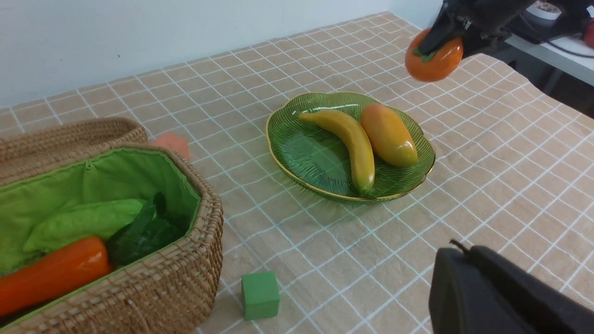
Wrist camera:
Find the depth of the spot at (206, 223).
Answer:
I'd say 38.5 centimetres.
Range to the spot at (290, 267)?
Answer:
Looks like 50.7 centimetres.
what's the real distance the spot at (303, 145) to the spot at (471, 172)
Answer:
Just about 27.9 centimetres.
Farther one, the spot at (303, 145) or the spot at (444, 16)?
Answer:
The spot at (303, 145).
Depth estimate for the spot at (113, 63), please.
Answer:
That's 74.3 centimetres.
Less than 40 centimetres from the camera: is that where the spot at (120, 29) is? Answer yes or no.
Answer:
no
